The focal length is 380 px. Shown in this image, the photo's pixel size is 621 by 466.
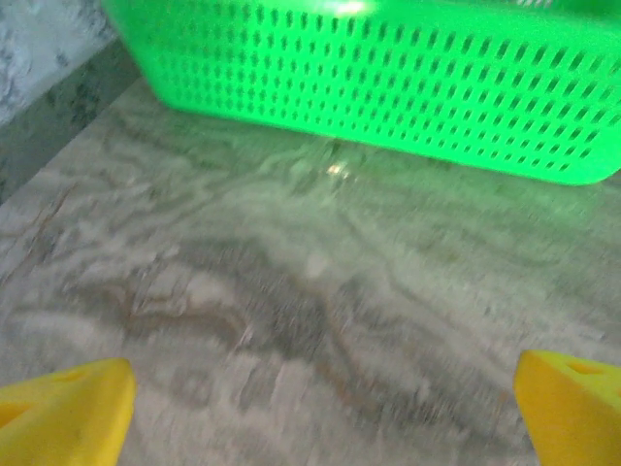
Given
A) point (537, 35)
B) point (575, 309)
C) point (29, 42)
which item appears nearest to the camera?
point (537, 35)

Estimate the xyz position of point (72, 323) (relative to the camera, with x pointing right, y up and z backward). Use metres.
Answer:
(-0.106, -0.039, -0.164)

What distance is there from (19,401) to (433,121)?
0.643ft

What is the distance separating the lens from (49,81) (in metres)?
0.291

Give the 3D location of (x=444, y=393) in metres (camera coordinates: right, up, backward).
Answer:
(0.050, -0.062, -0.146)

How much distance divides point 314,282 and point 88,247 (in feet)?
0.382

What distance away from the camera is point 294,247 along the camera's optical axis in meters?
0.192

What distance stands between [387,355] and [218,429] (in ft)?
0.232

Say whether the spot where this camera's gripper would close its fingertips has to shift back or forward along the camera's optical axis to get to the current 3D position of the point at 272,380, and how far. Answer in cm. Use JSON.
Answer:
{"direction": "forward", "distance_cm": 5.7}

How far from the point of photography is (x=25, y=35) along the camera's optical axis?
0.267 metres

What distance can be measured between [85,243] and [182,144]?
0.087 metres

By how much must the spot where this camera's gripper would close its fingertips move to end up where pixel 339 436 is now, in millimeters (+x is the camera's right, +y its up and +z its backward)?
(7, -38, -44)

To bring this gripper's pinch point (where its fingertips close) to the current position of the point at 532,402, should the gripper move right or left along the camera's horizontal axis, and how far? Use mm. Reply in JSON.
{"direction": "right", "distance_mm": 49}

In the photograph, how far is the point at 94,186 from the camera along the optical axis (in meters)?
0.219

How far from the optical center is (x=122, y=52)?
14.16 inches

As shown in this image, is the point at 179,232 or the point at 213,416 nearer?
the point at 213,416

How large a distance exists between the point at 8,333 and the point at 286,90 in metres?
0.175

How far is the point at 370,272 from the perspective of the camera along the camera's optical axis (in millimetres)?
183

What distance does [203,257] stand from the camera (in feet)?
0.614

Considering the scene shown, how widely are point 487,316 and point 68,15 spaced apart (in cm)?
36.5

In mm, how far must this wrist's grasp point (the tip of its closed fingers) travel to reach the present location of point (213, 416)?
70

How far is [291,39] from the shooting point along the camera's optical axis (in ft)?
0.588

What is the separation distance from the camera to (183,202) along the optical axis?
21.2cm

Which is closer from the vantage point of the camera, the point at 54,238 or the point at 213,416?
the point at 213,416

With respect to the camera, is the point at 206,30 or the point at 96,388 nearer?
the point at 96,388

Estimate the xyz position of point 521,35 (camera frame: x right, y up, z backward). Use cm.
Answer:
(7.6, 7.3, -13.9)

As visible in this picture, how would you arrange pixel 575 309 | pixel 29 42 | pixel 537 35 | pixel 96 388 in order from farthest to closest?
pixel 29 42
pixel 575 309
pixel 537 35
pixel 96 388
